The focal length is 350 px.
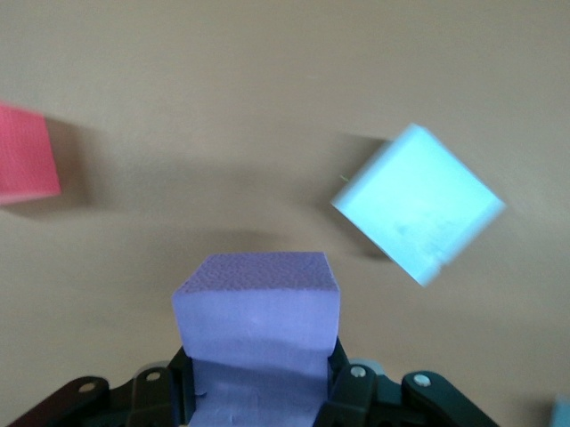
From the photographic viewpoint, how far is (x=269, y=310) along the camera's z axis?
0.386ft

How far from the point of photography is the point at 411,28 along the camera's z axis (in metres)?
0.23

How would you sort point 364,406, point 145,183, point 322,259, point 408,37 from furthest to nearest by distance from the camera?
point 145,183, point 408,37, point 322,259, point 364,406

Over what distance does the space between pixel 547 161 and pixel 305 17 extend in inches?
7.48

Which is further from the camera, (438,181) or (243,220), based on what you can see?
(243,220)

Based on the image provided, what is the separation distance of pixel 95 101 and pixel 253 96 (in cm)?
11.7

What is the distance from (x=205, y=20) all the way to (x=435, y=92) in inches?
6.55

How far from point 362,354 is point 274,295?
16.6cm

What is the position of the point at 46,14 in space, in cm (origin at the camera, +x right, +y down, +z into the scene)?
(-17.3, -14.5, 24.7)

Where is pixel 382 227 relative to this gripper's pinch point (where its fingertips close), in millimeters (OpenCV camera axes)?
(62, -53, 21)

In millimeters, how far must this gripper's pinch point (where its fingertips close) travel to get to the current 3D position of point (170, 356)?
136

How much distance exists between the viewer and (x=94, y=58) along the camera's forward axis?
247 millimetres

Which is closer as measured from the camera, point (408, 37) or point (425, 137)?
point (425, 137)

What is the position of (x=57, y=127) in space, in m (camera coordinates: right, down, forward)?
(-0.171, -0.065, 0.254)

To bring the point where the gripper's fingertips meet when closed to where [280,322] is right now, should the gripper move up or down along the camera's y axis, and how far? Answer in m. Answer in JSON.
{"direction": "up", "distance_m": 0.023}

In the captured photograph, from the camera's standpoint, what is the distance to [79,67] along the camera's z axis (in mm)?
248

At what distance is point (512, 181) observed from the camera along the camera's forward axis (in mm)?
233

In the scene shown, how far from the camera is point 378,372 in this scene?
0.826 feet

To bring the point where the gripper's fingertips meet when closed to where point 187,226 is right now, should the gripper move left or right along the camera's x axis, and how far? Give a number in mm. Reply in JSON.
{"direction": "left", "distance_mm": 62}

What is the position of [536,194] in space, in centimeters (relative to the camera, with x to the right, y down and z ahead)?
(17.0, -1.4, 23.2)

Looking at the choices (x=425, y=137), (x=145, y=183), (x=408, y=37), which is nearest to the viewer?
(x=425, y=137)

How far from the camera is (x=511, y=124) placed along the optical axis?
229mm

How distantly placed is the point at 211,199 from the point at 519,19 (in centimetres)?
23.9

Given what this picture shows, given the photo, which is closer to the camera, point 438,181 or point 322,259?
point 322,259

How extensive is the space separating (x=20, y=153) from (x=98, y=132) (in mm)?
50

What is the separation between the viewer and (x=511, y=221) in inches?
9.25

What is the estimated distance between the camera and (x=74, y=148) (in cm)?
25.4
